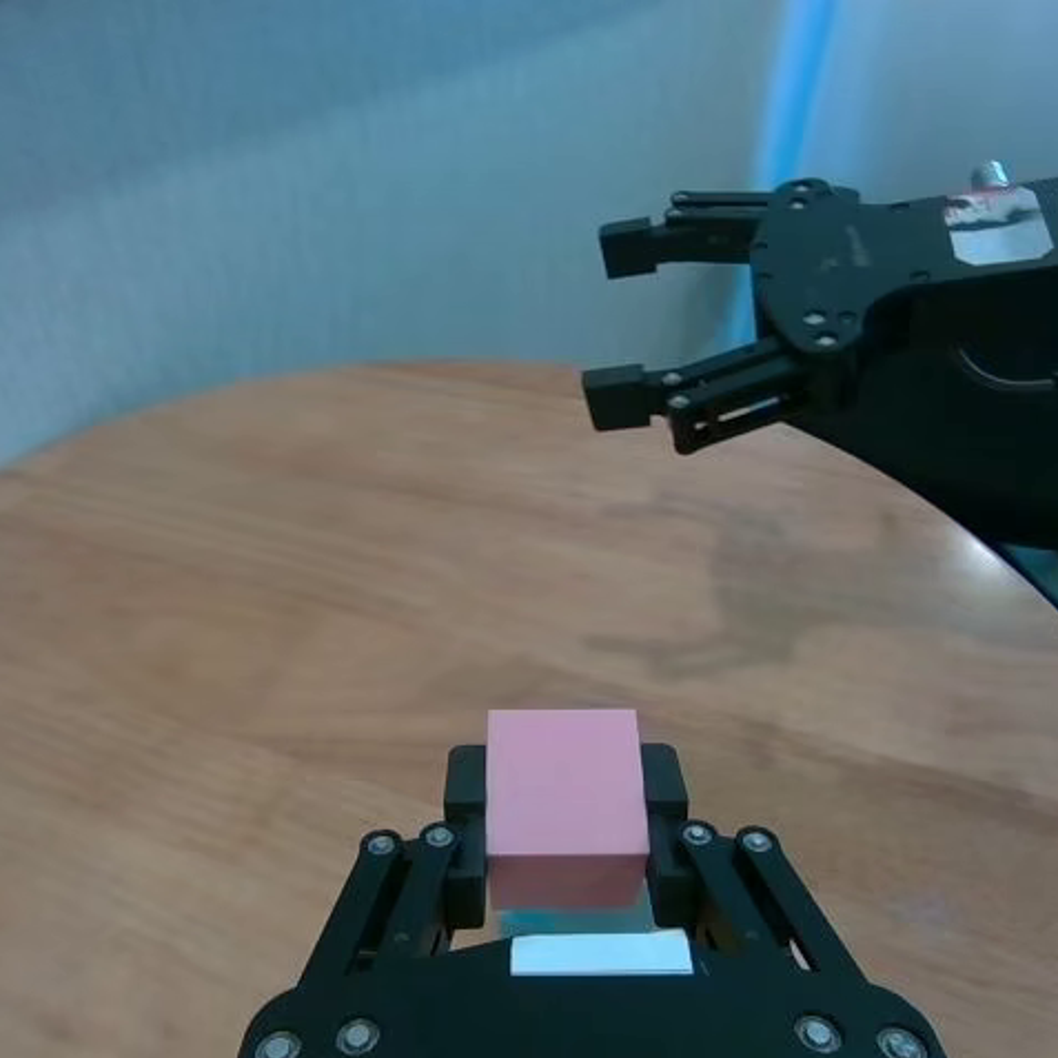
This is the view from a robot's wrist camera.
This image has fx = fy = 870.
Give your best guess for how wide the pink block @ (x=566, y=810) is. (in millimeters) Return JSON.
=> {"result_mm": 29}
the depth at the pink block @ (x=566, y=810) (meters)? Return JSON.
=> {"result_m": 0.159}
